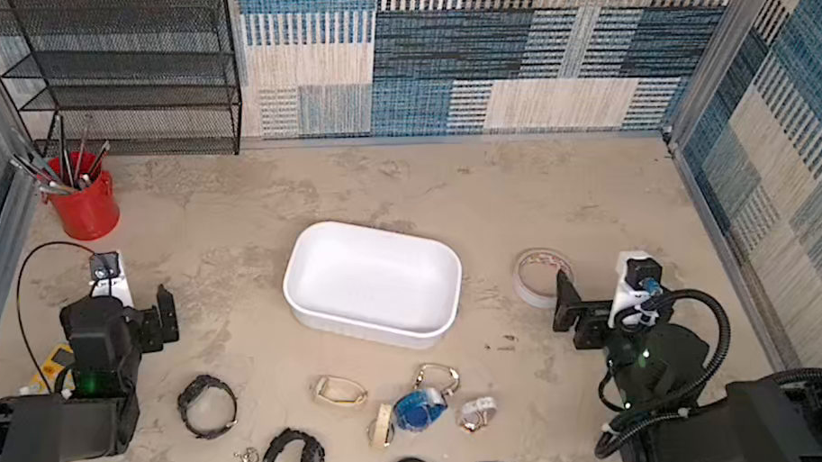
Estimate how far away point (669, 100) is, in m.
1.22
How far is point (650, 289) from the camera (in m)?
0.75
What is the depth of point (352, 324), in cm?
92.9
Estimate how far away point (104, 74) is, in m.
1.15
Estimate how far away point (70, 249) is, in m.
0.79
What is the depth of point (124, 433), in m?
0.71
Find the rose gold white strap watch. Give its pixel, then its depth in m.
(472, 416), 0.900 m
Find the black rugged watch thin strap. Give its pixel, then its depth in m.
(208, 406), 0.923 m
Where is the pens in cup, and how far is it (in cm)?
(62, 174), 106.8 cm
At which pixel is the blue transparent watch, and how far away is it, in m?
(414, 410), 0.861 m
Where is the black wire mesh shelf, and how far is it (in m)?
(121, 46), 1.116 m
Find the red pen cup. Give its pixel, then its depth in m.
(89, 211), 1.102 m
